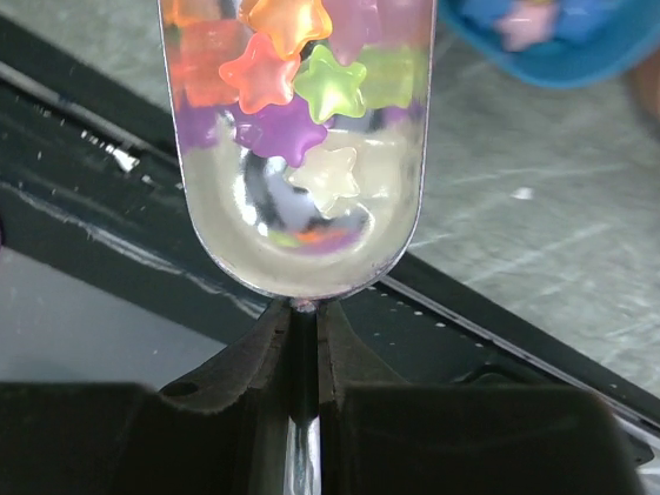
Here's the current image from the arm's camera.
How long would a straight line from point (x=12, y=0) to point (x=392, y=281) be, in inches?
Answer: 10.6 inches
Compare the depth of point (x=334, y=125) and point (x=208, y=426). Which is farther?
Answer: point (x=334, y=125)
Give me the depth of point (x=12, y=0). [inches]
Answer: 8.9 inches
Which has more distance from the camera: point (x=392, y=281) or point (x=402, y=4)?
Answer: point (x=392, y=281)
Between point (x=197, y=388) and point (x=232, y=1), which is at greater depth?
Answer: point (x=232, y=1)
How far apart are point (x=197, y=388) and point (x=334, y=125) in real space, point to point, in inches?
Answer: 2.6 inches
